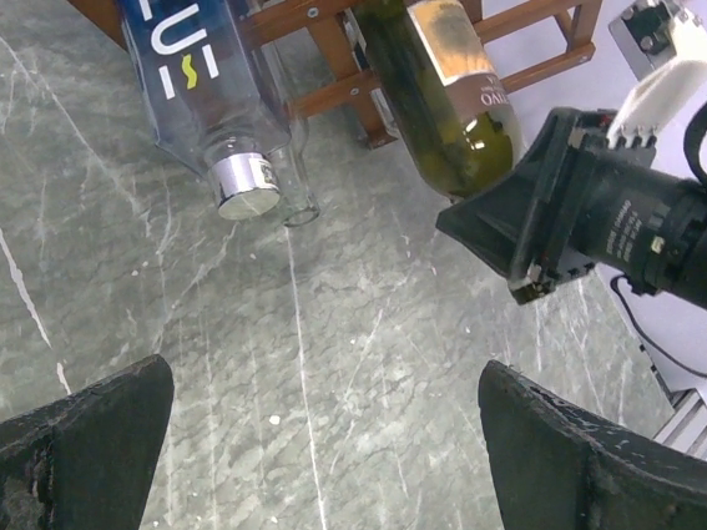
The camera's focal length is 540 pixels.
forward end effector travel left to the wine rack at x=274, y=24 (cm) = 27
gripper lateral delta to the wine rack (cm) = left: 4
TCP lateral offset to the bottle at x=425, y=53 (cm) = right: 6
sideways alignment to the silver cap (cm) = left: 5
